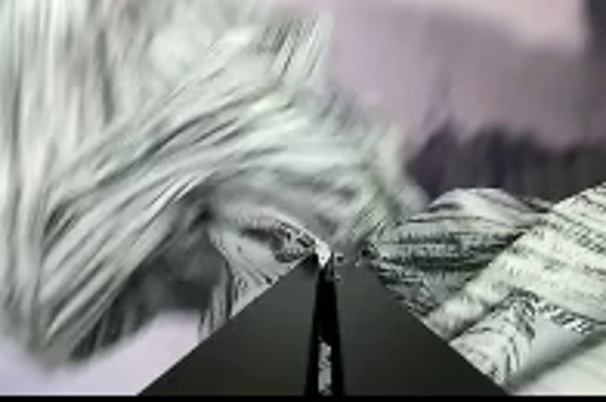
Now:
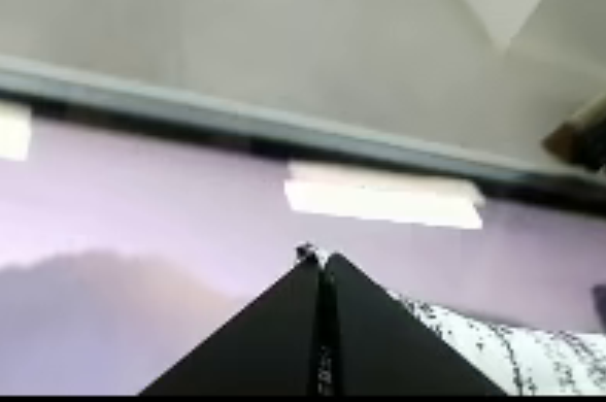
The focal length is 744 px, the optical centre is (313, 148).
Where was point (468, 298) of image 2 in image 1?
[448, 7]
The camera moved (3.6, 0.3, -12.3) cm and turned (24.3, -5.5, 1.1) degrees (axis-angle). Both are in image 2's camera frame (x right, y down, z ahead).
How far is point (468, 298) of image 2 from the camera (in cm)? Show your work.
In image 1: (448, 7)
Lens distortion: small
Corrected for the turn = (448, 7) rotated by (-24.3, 5.5, -1.1) degrees = (526, 325)
Disparity in x = 526 − 468 = 58 px
Pixels from centre = 526 − 313 = 213 px
Depth = (focal length × move right − pixels from centre × move ahead) / disparity = (744 × 3.6 − 213 × (-12.3)) / 58 = (2678.4 − (-2619.9)) / 58 = 5298.3 / 58 = 91.4 cm
